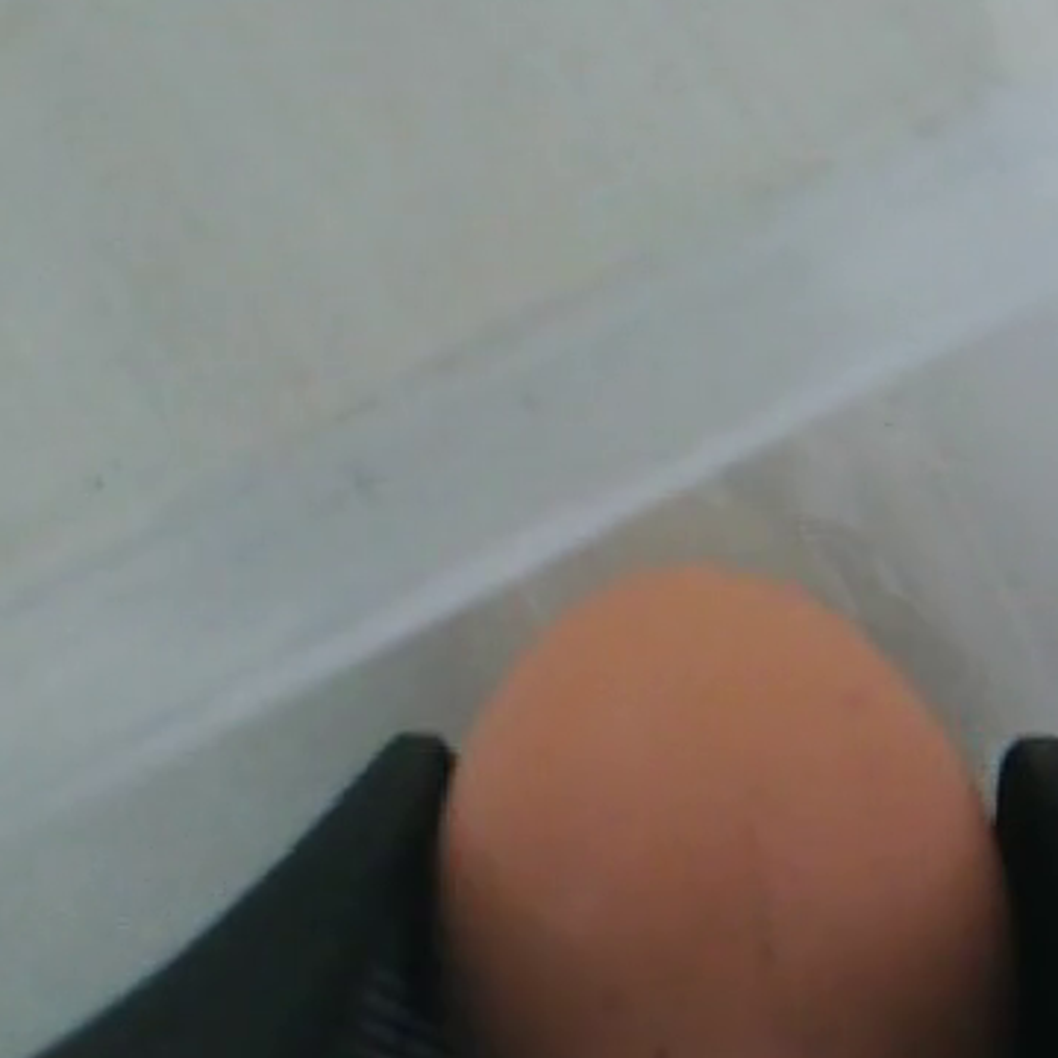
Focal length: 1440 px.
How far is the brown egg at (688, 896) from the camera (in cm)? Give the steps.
Real size ~ 3.9 cm
Endpoints: (439, 896), (1003, 896)
Size in the image = 1003 - 439 = 564 px
Depth = focal length * real size / size in the image = 1440 * 3.9 / 564 = 10.0 cm
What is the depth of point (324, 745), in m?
0.135
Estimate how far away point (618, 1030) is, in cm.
9.0
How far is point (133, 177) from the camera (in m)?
0.130
